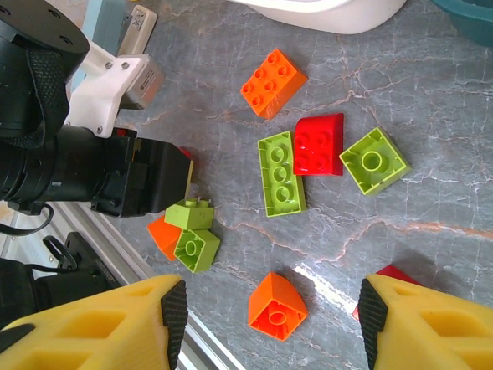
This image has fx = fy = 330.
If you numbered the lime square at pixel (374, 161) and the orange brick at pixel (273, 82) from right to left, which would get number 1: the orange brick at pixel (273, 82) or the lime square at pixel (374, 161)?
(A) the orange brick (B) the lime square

B

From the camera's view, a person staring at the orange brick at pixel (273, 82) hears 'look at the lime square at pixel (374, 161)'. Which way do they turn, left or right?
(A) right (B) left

A

